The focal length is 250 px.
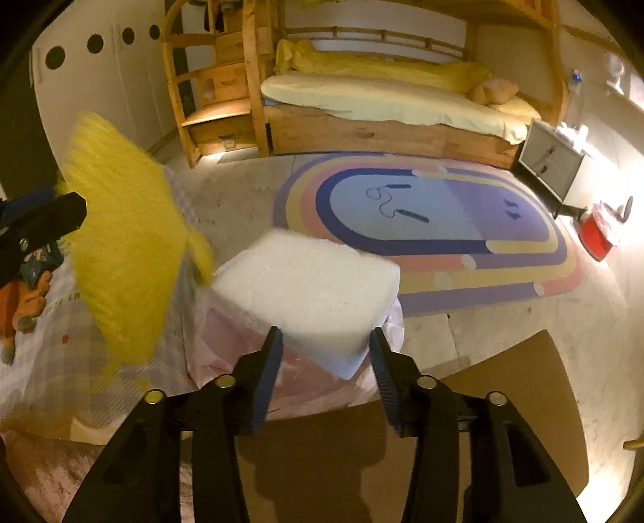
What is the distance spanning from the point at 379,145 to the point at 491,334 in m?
1.027

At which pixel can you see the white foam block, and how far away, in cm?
(310,293), 12.8 cm

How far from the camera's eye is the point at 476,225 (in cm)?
82.6

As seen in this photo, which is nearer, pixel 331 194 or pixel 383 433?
pixel 383 433

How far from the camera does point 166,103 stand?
1.456m

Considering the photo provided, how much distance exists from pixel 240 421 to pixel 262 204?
3.054ft

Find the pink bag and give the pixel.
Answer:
[224, 342]

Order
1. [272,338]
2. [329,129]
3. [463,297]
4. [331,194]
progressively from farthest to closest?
1. [329,129]
2. [331,194]
3. [463,297]
4. [272,338]

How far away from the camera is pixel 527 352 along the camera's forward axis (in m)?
0.230

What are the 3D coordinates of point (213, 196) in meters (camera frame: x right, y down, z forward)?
(-0.489, -0.341, 0.976)

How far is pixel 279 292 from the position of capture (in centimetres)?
13.1

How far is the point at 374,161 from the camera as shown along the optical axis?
1.121 meters

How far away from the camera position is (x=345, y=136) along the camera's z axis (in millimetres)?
1100

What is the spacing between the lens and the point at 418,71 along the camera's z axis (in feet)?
4.864

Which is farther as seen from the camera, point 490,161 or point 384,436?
point 490,161

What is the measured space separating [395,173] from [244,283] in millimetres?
1084

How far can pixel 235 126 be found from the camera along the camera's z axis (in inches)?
45.34

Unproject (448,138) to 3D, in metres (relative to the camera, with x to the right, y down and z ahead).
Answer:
(0.665, -0.727, 1.074)

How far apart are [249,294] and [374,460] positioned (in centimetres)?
18.7
